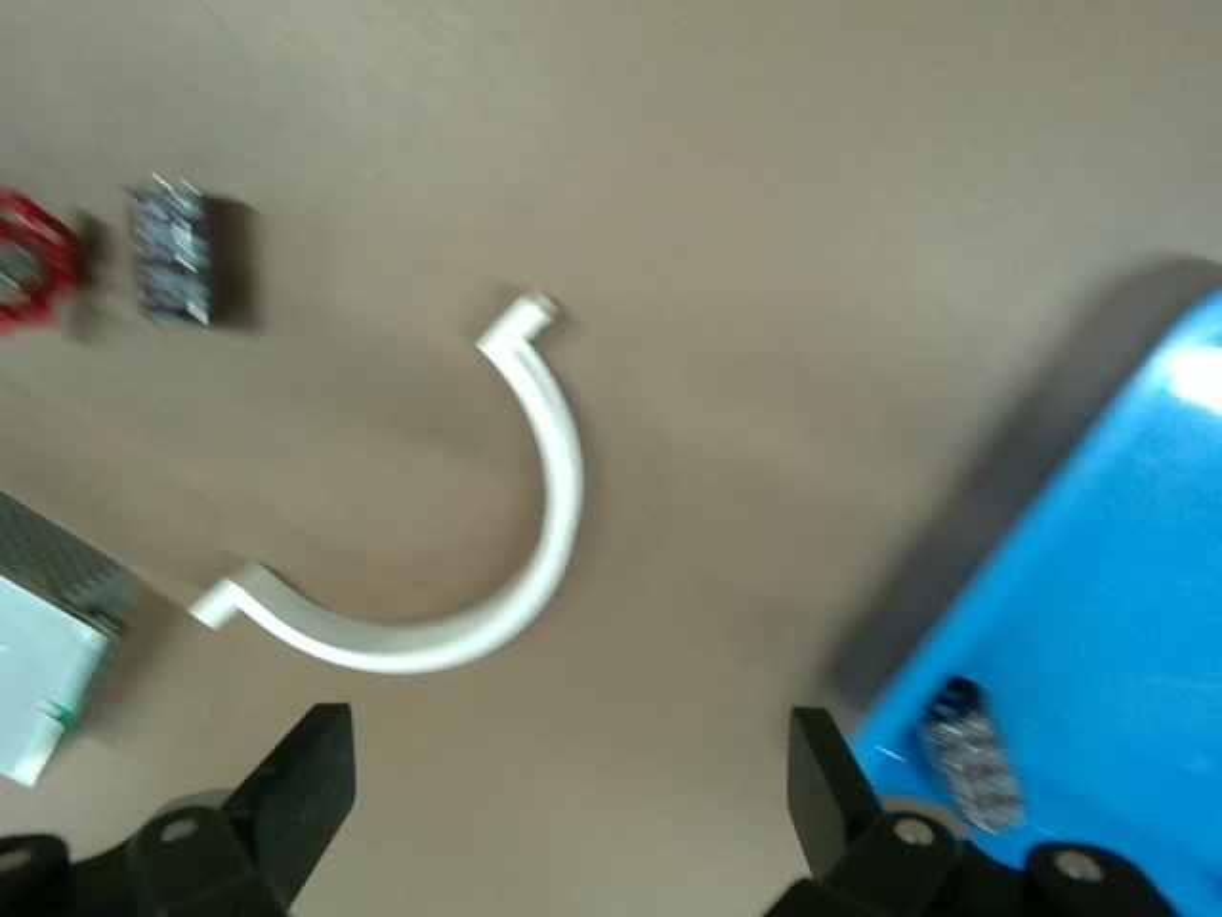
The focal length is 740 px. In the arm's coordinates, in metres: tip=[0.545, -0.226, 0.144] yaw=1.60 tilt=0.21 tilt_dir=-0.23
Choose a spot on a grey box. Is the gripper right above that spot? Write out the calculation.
Grey box: pixel (48, 660)
Going straight down, the gripper lands at: (611, 511)
Gap right in the picture ≈ -0.232 m
Gap up in the picture ≈ -0.053 m
Picture right, in the arm's axes = (cos(yaw), sin(yaw)) = (cos(1.60), sin(1.60)) = (-0.029, 1.000)
Picture up, in the arm's axes = (-sin(yaw), cos(yaw)) = (-1.000, -0.029)
Move = gap right · picture right + gap up · picture up = -0.232 · (-0.029, 1.000) + (-0.053) · (-1.000, -0.029) = (0.060, -0.230) m
Target = tip + move = (0.545, -0.226) + (0.060, -0.230) = (0.605, -0.456) m
Distance to move = √(0.060² + (-0.230)²) = 0.238 m
Lined up (within 0.02 m)? 0.238 ≥ 0.02, so no
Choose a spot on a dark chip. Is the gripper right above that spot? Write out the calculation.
Dark chip: pixel (176, 249)
Going straight down, the gripper lands at: (611, 511)
Gap right in the picture ≈ -0.149 m
Gap up in the picture ≈ 0.108 m
Picture right, in the arm's axes = (cos(yaw), sin(yaw)) = (cos(1.60), sin(1.60)) = (-0.029, 1.000)
Picture up, in the arm's axes = (-sin(yaw), cos(yaw)) = (-1.000, -0.029)
Move = gap right · picture right + gap up · picture up = -0.149 · (-0.029, 1.000) + 0.108 · (-1.000, -0.029) = (-0.104, -0.152) m
Target = tip + move = (0.545, -0.226) + (-0.104, -0.152) = (0.441, -0.378) m
Distance to move = √((-0.104)² + (-0.152)²) = 0.184 m
Lined up (within 0.02 m)? 0.184 ≥ 0.02, so no
